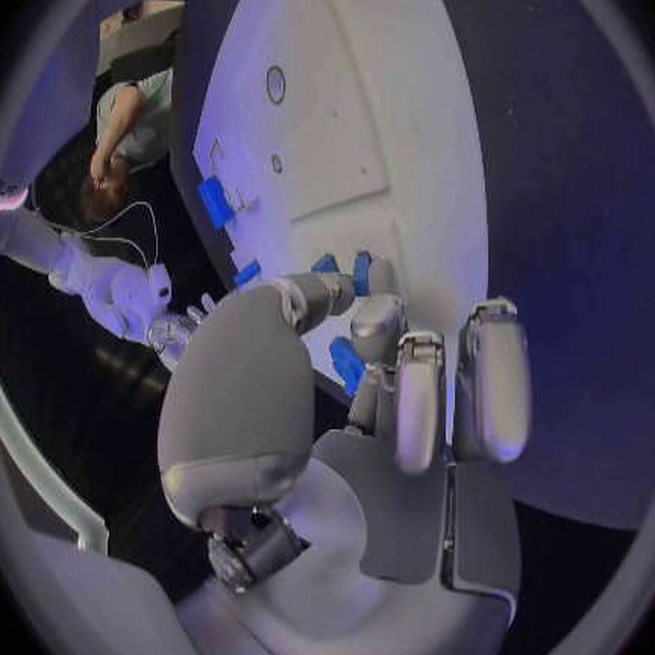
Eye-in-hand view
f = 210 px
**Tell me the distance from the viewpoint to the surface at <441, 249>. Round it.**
4 in

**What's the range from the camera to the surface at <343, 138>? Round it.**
4 in

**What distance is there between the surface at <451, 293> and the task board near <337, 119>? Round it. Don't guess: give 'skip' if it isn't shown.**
4 in

